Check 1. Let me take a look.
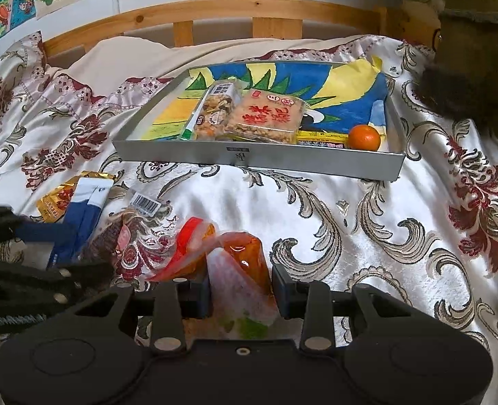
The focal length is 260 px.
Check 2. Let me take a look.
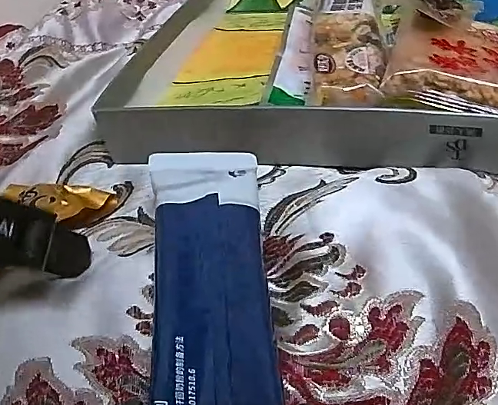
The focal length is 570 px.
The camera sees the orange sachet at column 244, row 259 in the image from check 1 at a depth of 0.129 m.
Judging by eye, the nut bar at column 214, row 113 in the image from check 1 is 0.289 m from the camera.
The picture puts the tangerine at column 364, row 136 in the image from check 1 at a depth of 0.232 m.
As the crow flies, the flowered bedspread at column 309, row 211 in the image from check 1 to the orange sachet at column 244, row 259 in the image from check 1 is 0.111 m.
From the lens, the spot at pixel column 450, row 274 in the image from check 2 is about 0.191 m away.
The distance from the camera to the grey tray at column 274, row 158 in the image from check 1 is 0.256 m.
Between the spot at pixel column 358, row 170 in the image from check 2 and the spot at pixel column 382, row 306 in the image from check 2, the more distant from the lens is the spot at pixel column 358, row 170 in the image from check 2.
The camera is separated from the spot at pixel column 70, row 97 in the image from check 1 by 0.407 m.
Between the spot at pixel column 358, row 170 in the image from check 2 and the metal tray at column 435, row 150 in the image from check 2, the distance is 0.039 m.
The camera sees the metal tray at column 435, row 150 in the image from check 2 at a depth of 0.253 m.
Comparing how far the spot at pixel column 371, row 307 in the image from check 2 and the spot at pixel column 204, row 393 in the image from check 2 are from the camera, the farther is the spot at pixel column 371, row 307 in the image from check 2.
